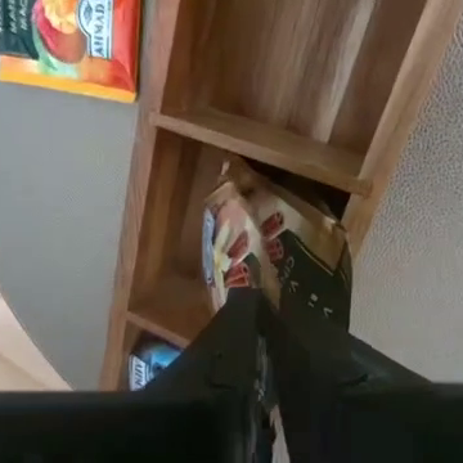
how far till the fingertips are even with the orange sachet near (67, 45)
(Unit: centimeters) Leave out the unit. 10.4
Compute the x-y correction (tool frame, no approach) needed to point the gripper at the pale beige tea sachet near (245, 237). (Unit: centimeters) Leave out the unit. Positive means right and down. -0.4, -1.2
From the wrist cam's point of view, where is the dark blue sachet near (153, 359) relative to the gripper's aim, horizontally and vertically, in centimeters? Leave out the unit. Positive means right and down. -4.0, 5.3
Checking: how far is the dark blue sachet near (153, 359) from my camera right now, in centimeters? Leave out the unit. 17.2
Looking at the image, does the orange sachet near (67, 45) sit to the right of the end effector? Answer yes or no. no
How far in front of the end effector tip, along its axis, is the pale beige tea sachet near (245, 237), in centimeters? Leave out the unit. 2.0
